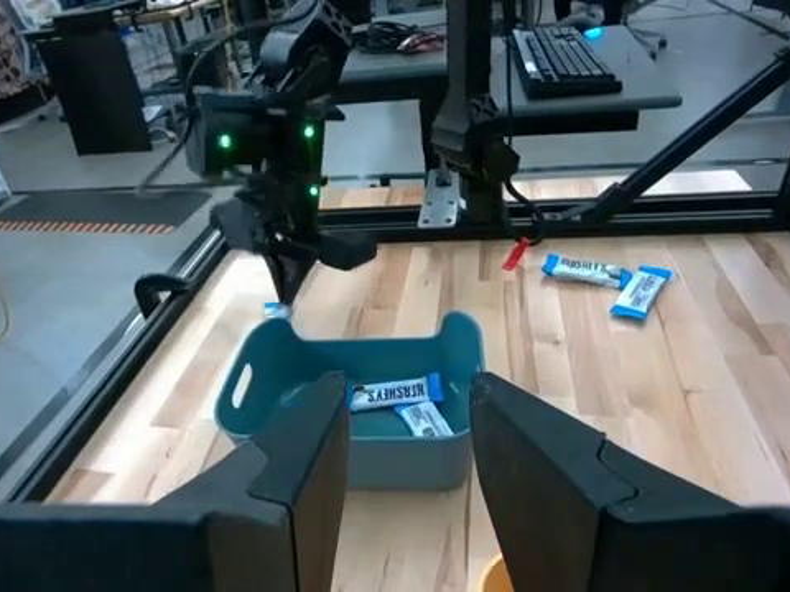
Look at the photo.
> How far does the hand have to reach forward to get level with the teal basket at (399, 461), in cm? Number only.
21.8
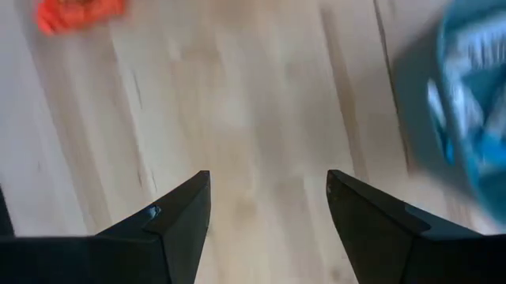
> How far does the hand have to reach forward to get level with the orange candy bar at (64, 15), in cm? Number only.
13.0
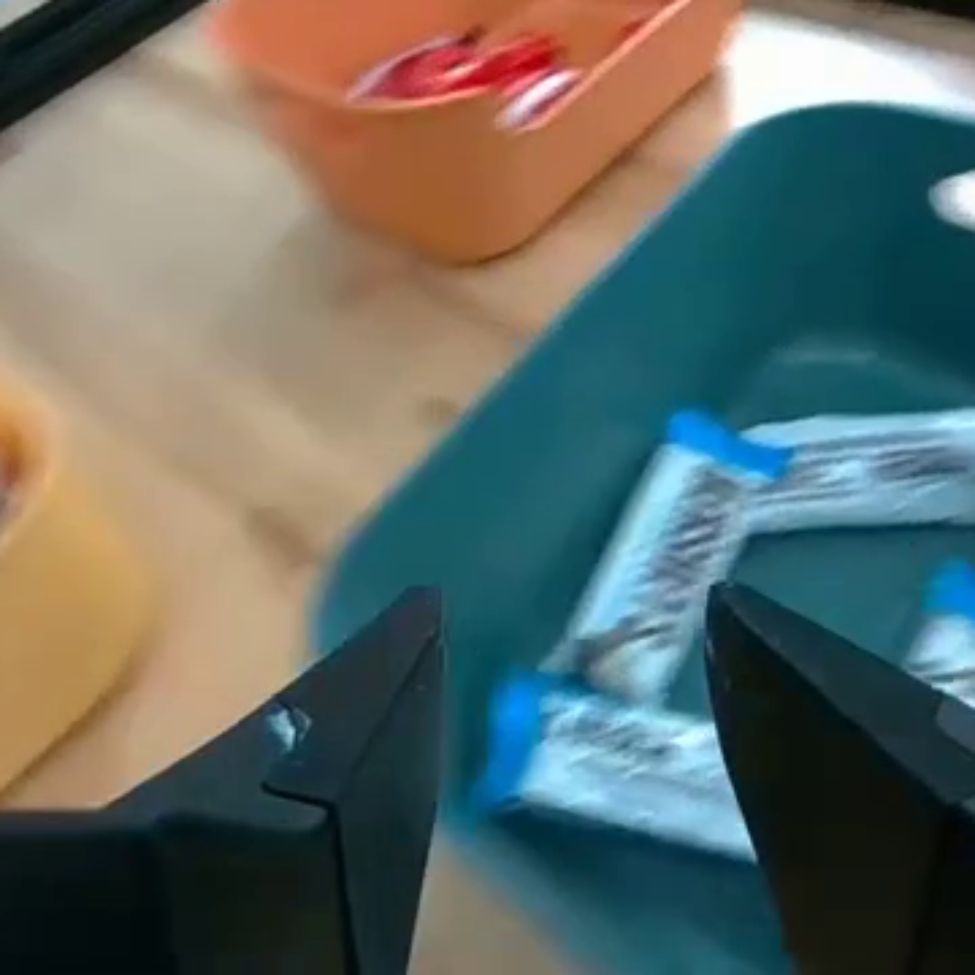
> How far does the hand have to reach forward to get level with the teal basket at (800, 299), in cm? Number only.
16.9
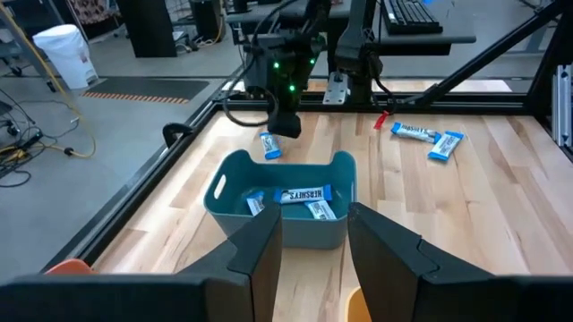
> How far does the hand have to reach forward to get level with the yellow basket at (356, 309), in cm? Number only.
11.4
